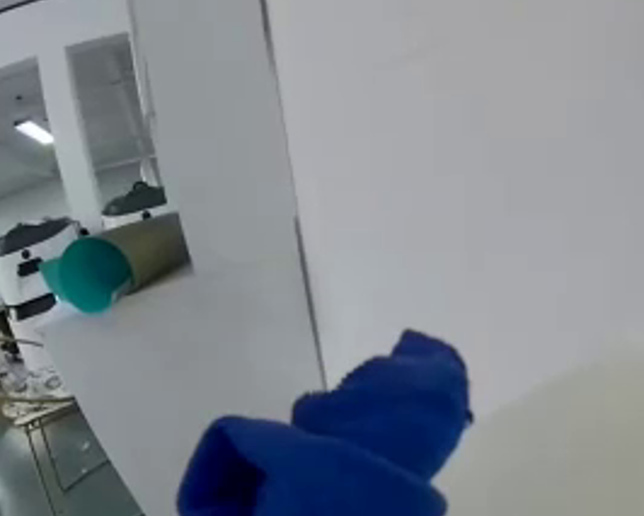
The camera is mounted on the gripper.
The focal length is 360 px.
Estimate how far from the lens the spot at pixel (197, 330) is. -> Approx. 790 mm
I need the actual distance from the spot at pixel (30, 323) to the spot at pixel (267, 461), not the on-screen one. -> Approx. 2441 mm
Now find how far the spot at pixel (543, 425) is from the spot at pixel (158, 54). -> Approx. 854 mm
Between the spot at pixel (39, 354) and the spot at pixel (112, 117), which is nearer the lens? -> The spot at pixel (39, 354)
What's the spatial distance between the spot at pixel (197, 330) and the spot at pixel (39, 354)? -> Approx. 1818 mm
